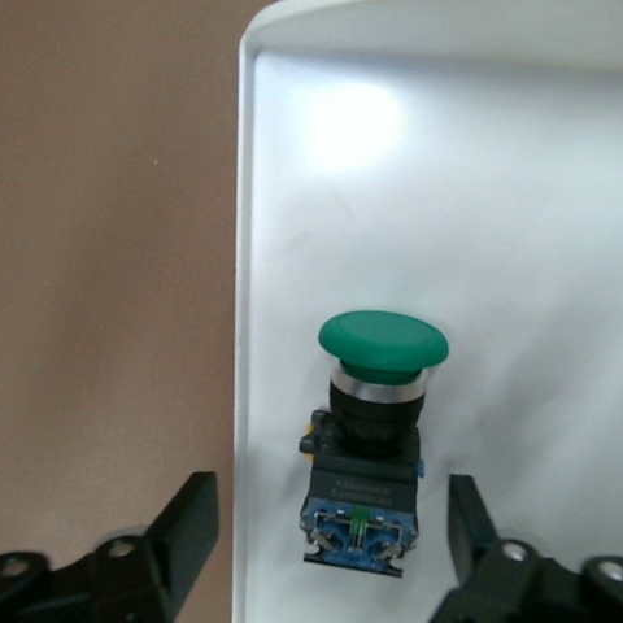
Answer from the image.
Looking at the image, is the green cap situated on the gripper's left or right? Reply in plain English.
The green cap lies to the gripper's right.
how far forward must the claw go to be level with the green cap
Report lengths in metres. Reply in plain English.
For the fingertips to be even with the green cap, the arm must advance 0.014m.
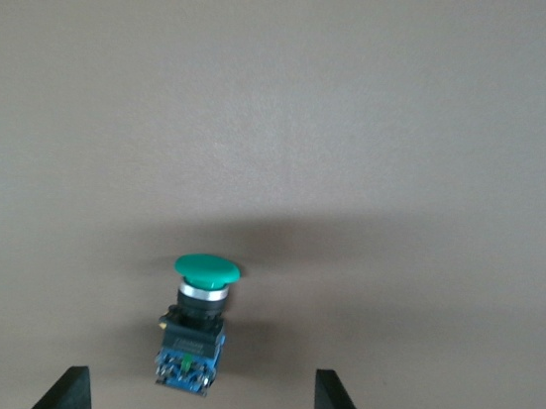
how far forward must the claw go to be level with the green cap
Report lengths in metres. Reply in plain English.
For the fingertips to be even with the green cap, the arm must advance 0.054m.
